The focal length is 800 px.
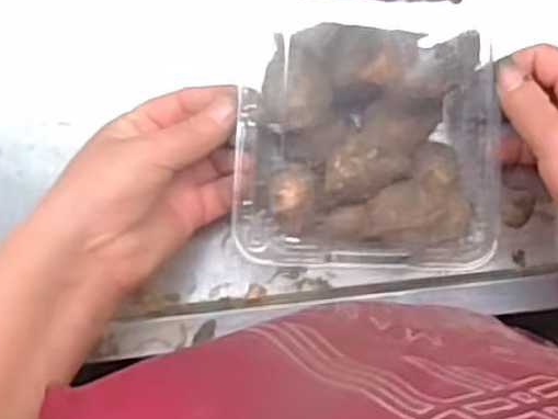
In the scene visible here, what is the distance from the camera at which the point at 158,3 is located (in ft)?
1.46

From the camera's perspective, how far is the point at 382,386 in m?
0.25

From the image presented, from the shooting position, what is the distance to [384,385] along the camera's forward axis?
24.8cm

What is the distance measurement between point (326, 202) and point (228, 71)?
0.312 ft

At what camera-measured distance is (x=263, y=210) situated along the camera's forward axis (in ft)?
1.31

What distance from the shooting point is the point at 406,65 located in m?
0.38

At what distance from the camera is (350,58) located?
1.306ft

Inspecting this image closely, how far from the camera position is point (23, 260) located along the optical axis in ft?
1.18

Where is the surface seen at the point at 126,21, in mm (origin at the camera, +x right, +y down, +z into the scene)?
(-83, -106, 447)

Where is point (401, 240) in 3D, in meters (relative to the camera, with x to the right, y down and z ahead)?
(0.061, 0.014, 0.391)

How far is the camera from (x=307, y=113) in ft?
1.24

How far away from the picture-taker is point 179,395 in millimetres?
233

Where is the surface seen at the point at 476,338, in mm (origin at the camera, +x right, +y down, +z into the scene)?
(78, 49, 315)
